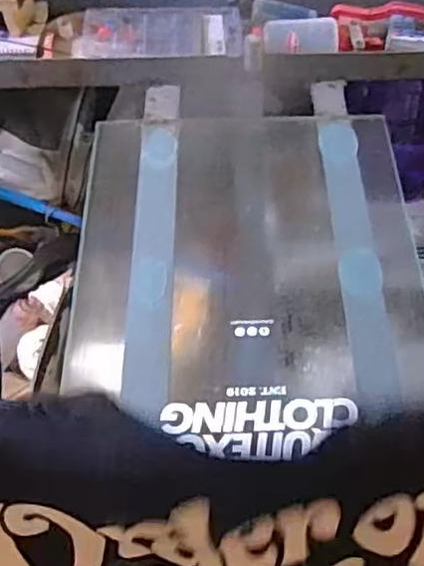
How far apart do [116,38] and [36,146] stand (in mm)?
466

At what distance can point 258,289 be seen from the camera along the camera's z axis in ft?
3.83

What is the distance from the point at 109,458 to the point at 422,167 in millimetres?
1145

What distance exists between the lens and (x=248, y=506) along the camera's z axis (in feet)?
1.42

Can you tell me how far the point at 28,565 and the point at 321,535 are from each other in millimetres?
198

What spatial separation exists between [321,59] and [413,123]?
13.46 inches

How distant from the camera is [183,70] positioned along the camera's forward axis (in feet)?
3.27

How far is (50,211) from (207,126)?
19.73 inches

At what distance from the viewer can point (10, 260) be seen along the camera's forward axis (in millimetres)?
1487

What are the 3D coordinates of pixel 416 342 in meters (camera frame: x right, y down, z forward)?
(0.228, 0.066, 0.712)

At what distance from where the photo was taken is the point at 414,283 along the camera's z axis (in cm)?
76.3

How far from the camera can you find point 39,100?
1.36 meters

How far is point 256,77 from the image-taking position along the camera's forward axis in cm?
96.8

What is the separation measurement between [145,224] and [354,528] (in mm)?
485

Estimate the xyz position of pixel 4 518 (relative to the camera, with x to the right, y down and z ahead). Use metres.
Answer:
(-0.132, 0.151, 0.433)

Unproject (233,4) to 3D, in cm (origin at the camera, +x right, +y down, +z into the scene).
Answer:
(3.7, -44.1, 103.7)

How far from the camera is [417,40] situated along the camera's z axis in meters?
1.01

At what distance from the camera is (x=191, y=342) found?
1.19 meters
